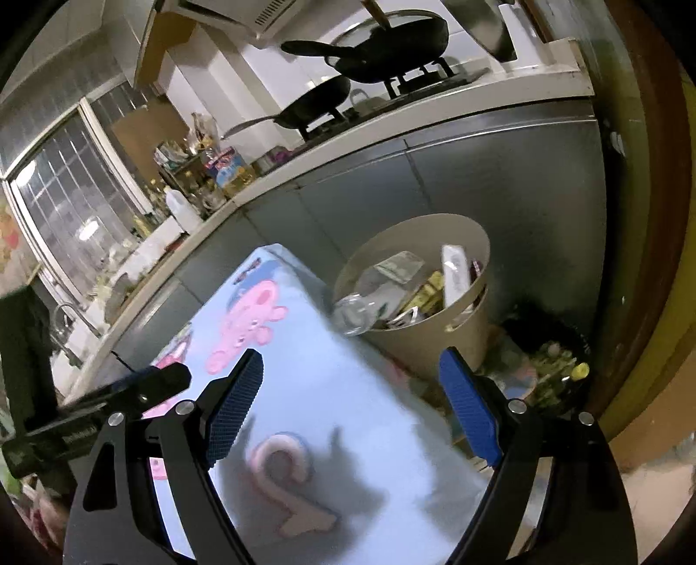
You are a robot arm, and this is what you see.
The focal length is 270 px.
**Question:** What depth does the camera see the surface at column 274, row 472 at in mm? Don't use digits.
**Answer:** one hundred eighty-eight millimetres

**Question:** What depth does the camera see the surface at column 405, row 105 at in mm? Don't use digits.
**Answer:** four hundred thirty-two millimetres

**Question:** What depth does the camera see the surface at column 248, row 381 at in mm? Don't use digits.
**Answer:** ninety-nine millimetres

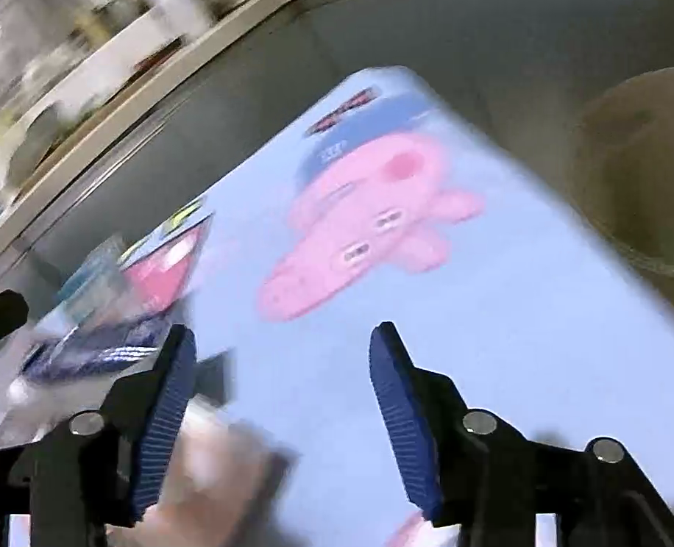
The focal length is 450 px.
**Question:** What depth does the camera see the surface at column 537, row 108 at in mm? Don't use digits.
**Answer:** six hundred fifteen millimetres

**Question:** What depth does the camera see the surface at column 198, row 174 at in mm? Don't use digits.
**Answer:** eight hundred eighty-seven millimetres

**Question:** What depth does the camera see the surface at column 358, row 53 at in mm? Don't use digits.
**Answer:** eight hundred fifty-four millimetres

